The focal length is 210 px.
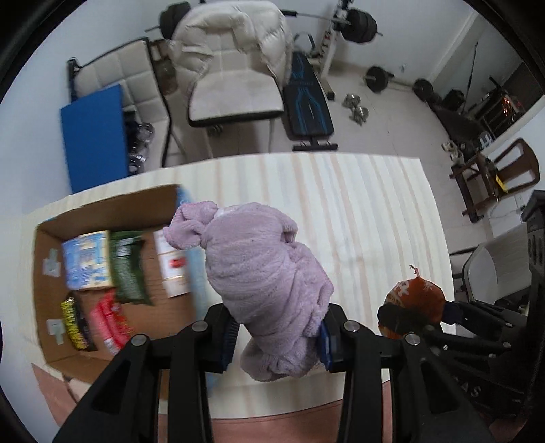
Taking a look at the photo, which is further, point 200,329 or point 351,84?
point 351,84

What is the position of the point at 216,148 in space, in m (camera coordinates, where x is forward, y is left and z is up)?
(1.062, 0.316, 0.447)

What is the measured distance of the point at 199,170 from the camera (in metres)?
0.328

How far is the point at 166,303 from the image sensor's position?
0.259 meters

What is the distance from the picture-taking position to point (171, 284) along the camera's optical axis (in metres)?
0.261

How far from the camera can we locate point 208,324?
0.263ft

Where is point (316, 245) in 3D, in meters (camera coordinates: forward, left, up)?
(0.315, -0.066, -0.025)

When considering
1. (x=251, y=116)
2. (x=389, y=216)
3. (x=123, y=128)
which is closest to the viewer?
(x=389, y=216)

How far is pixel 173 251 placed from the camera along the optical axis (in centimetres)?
27.1

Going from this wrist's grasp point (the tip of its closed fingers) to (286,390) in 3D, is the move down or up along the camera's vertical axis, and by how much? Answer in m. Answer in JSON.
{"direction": "down", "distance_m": 0.211}

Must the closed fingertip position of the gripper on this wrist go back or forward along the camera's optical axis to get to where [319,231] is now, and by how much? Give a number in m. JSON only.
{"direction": "forward", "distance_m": 0.190}

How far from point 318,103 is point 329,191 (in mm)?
991

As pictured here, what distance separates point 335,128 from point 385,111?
0.579 m

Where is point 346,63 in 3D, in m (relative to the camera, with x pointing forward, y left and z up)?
(1.299, -0.635, 1.435)

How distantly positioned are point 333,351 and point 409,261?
340 mm

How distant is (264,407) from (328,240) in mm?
290

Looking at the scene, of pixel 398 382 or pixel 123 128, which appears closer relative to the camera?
pixel 398 382

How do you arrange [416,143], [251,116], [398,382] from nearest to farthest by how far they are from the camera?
[398,382] → [251,116] → [416,143]

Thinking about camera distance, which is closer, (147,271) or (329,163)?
(147,271)

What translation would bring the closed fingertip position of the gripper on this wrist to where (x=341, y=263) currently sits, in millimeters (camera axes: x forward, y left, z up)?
(180, -107, -20)

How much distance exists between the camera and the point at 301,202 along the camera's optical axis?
0.331m

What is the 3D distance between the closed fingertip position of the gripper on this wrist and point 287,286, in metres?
0.051

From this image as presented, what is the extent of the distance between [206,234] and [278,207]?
0.792ft

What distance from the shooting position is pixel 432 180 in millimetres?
1137

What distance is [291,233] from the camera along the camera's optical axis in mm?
100

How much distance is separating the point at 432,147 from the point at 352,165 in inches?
60.83

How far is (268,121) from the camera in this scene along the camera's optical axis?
114.3cm
